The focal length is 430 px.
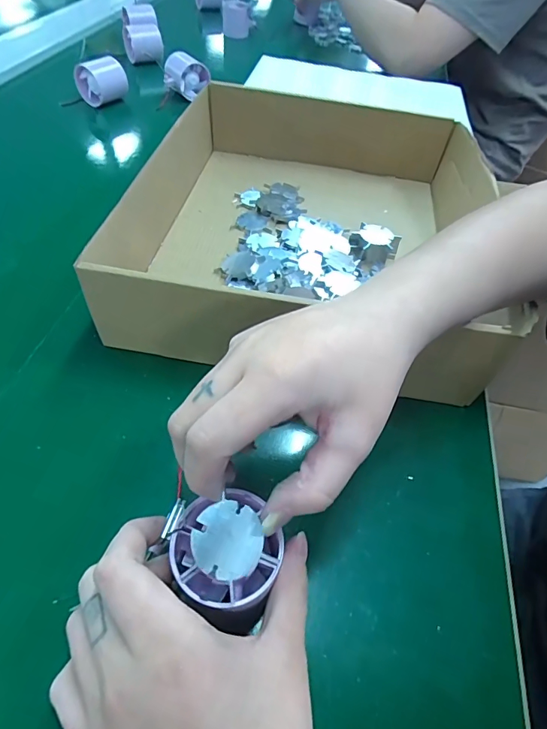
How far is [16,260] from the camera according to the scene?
81.3 cm

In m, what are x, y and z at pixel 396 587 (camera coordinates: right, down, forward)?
(0.071, 0.128, 0.249)

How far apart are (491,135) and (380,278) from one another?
886mm

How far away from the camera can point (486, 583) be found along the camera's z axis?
256 mm

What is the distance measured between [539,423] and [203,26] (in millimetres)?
1233

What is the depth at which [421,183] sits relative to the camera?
532mm

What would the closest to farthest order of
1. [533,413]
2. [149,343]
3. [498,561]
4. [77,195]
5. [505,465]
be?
[498,561]
[149,343]
[77,195]
[533,413]
[505,465]

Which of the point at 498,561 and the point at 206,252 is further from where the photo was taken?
the point at 206,252

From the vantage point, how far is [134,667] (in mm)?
165

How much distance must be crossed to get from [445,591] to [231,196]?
42.5cm

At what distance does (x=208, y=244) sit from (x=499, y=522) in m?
0.343

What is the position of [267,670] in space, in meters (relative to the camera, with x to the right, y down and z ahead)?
(-0.002, 0.125, 0.180)

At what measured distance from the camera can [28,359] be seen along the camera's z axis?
0.872 metres

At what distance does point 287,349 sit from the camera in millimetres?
185

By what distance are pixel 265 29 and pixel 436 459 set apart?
1.080 m

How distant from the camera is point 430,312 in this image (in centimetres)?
22.2

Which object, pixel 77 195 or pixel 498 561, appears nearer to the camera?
pixel 498 561

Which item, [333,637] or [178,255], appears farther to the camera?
[178,255]

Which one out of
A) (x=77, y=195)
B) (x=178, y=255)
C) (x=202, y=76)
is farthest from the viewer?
(x=77, y=195)

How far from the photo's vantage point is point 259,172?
1.701ft

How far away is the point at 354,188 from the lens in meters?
0.524

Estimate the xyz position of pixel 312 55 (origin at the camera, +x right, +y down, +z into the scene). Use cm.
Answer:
(8.5, -67.7, 92.4)

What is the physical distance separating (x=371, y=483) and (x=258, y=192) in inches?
13.56
